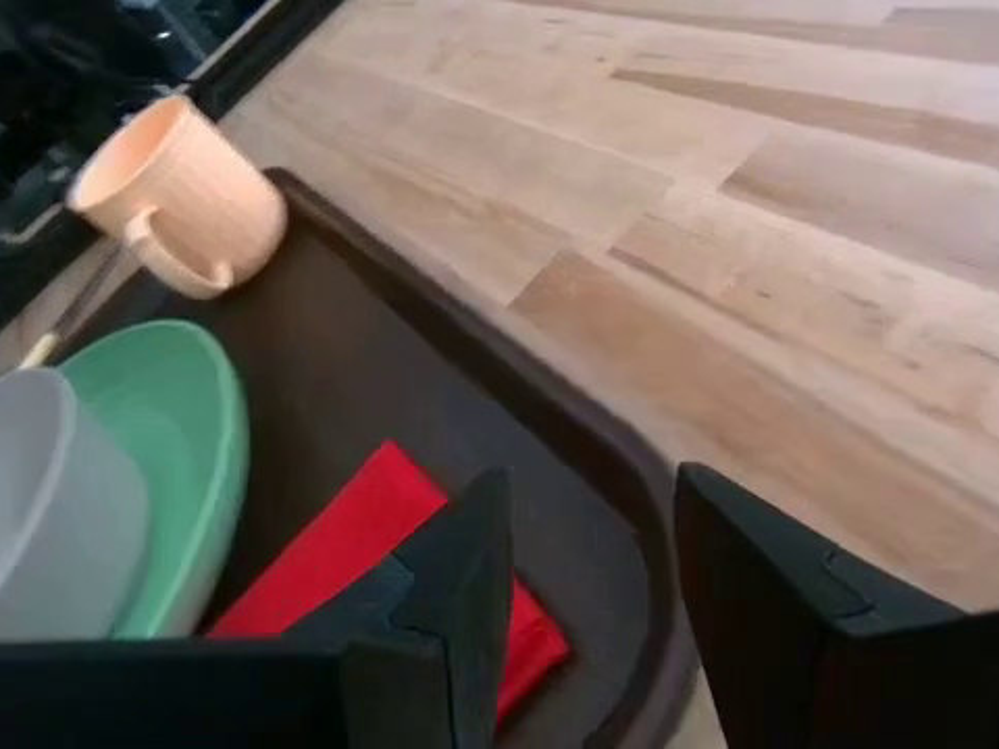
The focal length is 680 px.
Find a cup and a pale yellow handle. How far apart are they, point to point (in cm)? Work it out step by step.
Cup: pixel (169, 188), depth ≈ 35.6 cm
Pale yellow handle: pixel (207, 281), depth ≈ 38.0 cm
Difference across the image ≈ 4.7 cm
Depth difference = 38.0 - 35.6 = 2.4 cm
Distance = sqrt(difference across the image^2 + depth difference^2) = sqrt(4.7^2 + 2.4^2) = 5.3 cm
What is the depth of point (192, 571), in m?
0.25
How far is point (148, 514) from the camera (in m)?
0.32
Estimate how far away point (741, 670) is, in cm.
7.6
